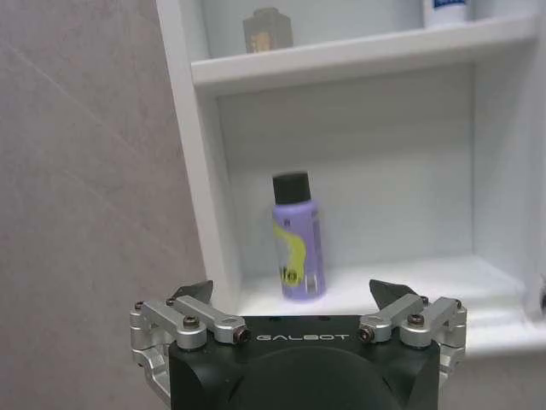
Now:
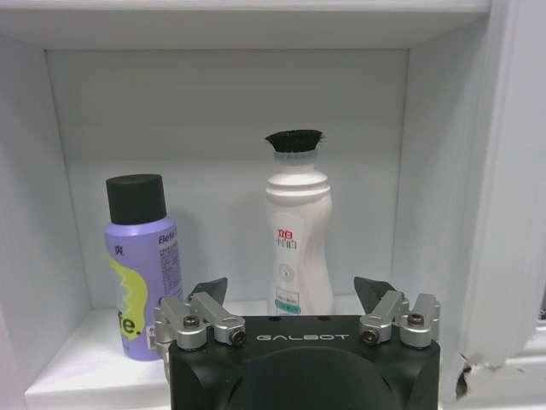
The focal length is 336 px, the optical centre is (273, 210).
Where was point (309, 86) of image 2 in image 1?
[397, 99]
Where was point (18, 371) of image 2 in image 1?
[230, 305]
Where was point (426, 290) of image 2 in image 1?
[506, 242]
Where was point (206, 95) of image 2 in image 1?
[322, 114]
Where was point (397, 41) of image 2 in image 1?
[466, 59]
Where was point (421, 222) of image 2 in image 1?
[497, 190]
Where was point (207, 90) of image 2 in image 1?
[323, 110]
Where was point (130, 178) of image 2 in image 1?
[287, 176]
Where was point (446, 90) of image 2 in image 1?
[509, 90]
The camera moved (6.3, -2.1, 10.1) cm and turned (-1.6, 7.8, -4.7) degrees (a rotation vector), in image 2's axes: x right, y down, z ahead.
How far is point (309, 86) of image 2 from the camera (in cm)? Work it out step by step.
Same point in image 1: (397, 99)
Lens distortion: small
Without the rotation = (397, 99) rotated by (1.6, -7.8, 4.7) degrees = (357, 102)
Parallax in x = 357 - 309 = 48 px
Pixels from centre = 357 - 273 = 84 px
Depth = (focal length * move right - pixels from centre * move ahead) / parallax = (336 * 6.3 - 84 * 10.1) / 48 = (2116.8 - 848.4) / 48 = 1268.4 / 48 = 26.4 cm
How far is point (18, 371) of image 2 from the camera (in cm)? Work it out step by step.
Same point in image 1: (230, 305)
Lens distortion: small
Without the rotation = (230, 305) rotated by (1.6, -7.8, 4.7) degrees = (175, 292)
Parallax in x = 175 - 18 = 157 px
Pixels from centre = 175 - 273 = -98 px
Depth = (focal length * move right - pixels from centre * move ahead) / parallax = (336 * 6.3 - (-98) * 10.1) / 157 = (2116.8 - (-989.8)) / 157 = 3106.6 / 157 = 19.8 cm
